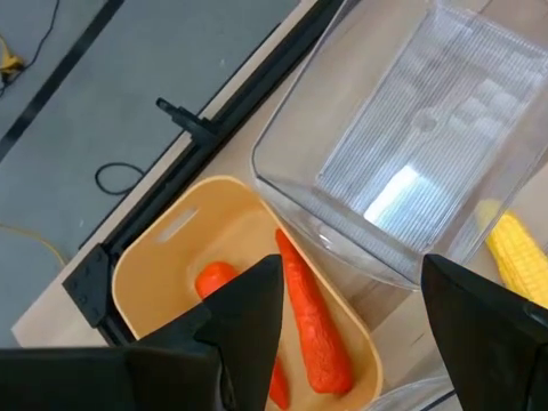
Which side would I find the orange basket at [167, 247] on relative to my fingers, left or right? left
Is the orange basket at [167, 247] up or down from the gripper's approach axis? down
